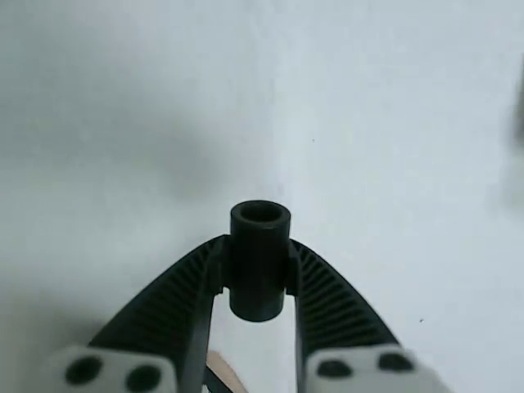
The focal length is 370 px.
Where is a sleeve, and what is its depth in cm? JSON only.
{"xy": [260, 225], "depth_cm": 11.9}
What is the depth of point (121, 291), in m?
0.18
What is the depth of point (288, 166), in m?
0.17
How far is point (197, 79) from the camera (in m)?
0.15
